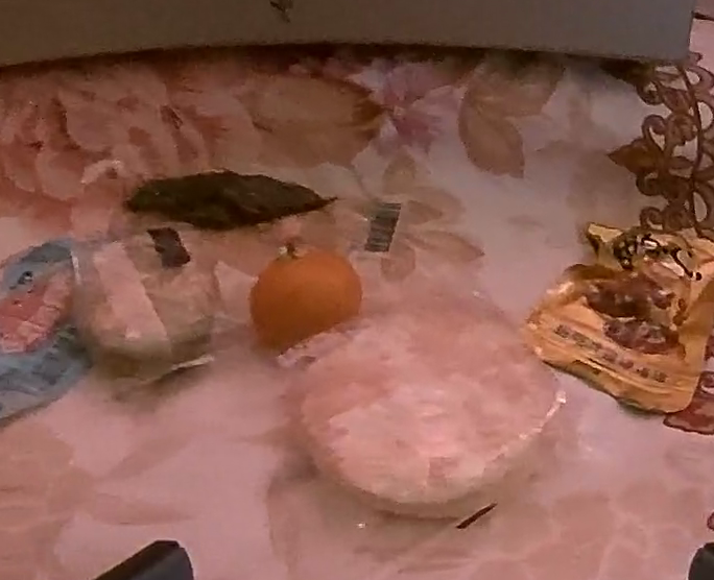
- depth of pixel (x=556, y=247): 301 millimeters
- sensor-to-pixel (x=475, y=446) distance: 195 millimeters
- distance from camera to pixel (x=337, y=376): 222 millimeters
- further back: pixel (x=560, y=99) or pixel (x=171, y=448): Pixel (x=560, y=99)
- distance pixel (x=337, y=376) to pixel (x=37, y=83): 229 millimeters
- range to pixel (x=252, y=103): 326 millimeters
- sensor-to-pixel (x=37, y=83) distance: 342 millimeters
